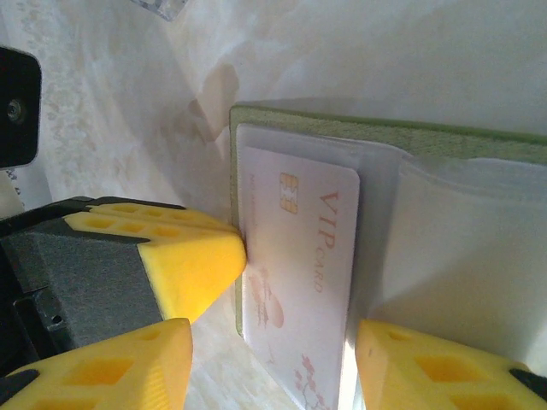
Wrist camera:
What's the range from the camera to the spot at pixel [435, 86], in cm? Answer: Depth: 7.4 centimeters.
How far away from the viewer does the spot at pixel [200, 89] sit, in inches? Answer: Looks like 5.7 inches.
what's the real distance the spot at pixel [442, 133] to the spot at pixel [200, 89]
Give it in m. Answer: The distance is about 0.104 meters.
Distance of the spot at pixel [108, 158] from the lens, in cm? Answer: About 26.3 centimeters from the camera.
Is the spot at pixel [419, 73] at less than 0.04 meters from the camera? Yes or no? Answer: no
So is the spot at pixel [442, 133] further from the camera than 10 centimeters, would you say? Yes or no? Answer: no
